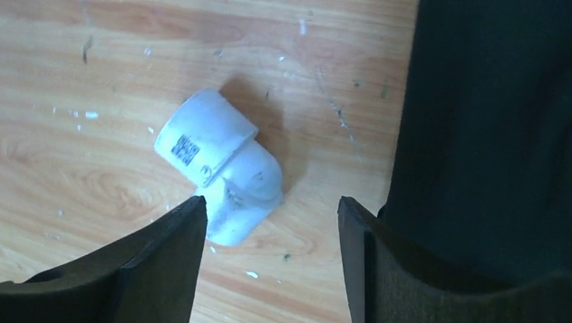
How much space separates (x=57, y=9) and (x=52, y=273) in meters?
0.170

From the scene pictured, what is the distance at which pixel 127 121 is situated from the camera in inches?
8.18

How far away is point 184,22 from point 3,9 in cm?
11.1

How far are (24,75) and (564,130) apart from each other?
26.2cm

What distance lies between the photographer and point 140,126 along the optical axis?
20.6cm

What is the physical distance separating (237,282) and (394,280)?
0.163 meters

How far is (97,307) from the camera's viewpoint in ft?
0.215

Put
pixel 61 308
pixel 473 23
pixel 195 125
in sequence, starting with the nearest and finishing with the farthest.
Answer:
pixel 61 308
pixel 473 23
pixel 195 125

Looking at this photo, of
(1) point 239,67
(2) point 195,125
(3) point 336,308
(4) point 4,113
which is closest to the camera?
(2) point 195,125

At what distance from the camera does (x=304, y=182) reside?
18.8 centimetres

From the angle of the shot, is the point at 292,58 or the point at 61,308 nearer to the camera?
the point at 61,308

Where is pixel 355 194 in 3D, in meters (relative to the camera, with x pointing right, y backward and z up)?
(0.033, -0.182, -0.015)

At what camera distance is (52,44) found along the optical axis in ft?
0.674

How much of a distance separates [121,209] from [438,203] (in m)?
0.176

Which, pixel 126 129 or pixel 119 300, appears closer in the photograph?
pixel 119 300

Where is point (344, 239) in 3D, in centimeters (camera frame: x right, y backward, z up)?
(2.0, -13.5, -2.7)

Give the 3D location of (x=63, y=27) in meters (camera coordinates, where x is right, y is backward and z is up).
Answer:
(-0.115, -0.200, 0.070)

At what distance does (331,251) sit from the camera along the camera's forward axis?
19.7 centimetres

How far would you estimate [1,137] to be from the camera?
24.1 centimetres

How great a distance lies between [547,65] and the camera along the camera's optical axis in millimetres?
130

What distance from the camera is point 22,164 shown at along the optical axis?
0.802 ft

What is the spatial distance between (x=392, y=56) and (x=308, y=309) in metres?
0.141

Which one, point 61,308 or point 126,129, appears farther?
point 126,129
